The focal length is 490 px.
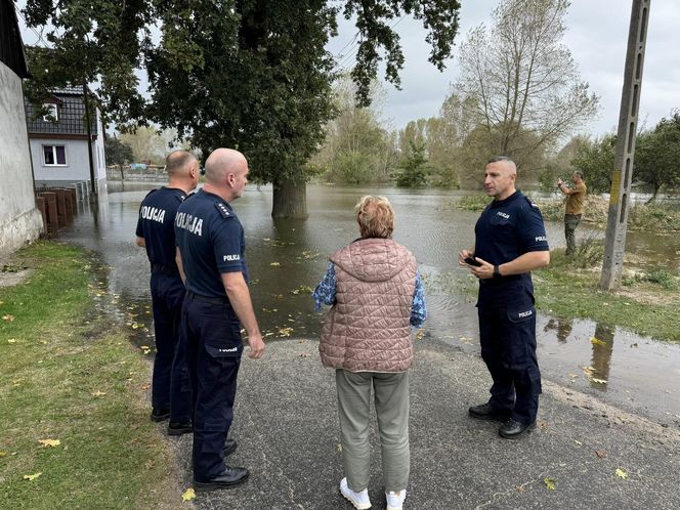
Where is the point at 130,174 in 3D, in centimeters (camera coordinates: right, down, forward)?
(-2773, -1065, 6525)

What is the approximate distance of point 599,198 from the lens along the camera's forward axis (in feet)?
75.0

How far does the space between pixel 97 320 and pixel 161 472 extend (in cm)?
389

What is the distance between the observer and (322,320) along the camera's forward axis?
6867 millimetres

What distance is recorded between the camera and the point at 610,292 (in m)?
8.34

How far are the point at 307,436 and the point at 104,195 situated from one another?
1239 inches

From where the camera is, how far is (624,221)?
8234 millimetres

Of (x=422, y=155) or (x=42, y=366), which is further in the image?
(x=422, y=155)

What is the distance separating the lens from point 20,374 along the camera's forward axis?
4641mm

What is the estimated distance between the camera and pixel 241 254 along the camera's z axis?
111 inches

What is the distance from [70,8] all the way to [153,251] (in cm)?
618

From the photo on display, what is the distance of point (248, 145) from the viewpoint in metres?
13.1

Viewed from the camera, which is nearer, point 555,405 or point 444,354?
point 555,405

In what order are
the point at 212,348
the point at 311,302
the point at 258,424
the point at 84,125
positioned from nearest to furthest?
the point at 212,348 → the point at 258,424 → the point at 311,302 → the point at 84,125

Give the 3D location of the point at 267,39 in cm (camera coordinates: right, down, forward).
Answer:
(-191, -569, 1301)

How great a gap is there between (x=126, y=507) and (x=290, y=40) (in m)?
12.0

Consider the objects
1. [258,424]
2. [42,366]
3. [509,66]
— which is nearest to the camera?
[258,424]

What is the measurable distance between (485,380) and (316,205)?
73.3ft

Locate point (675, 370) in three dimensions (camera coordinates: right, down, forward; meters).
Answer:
(3.62, 1.24, 5.31)

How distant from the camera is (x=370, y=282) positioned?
8.64 ft

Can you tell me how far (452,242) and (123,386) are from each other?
38.4 ft

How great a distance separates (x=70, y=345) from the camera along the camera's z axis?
5.46m

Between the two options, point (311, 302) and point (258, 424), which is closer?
point (258, 424)
